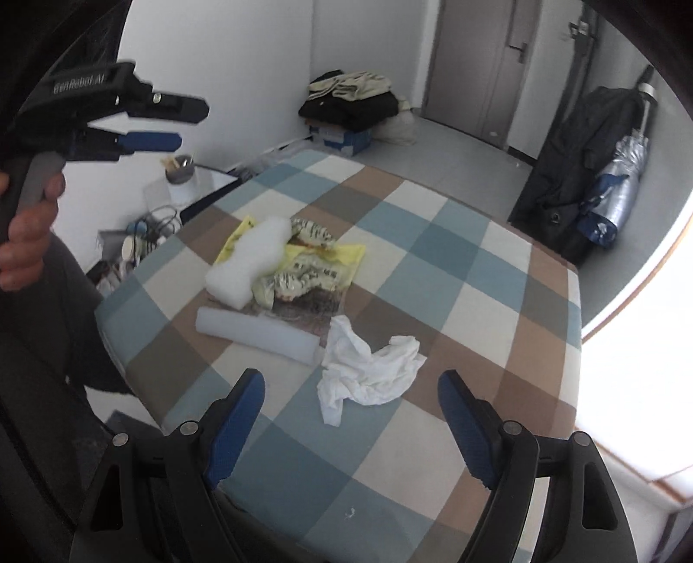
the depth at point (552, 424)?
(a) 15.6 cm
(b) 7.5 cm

a

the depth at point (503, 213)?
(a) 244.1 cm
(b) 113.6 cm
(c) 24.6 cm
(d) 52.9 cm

b

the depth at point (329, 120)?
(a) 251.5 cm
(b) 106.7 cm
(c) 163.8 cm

b

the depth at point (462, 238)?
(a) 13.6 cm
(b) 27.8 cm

b

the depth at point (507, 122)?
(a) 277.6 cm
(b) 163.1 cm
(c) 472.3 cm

b

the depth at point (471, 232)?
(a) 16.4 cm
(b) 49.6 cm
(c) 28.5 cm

c

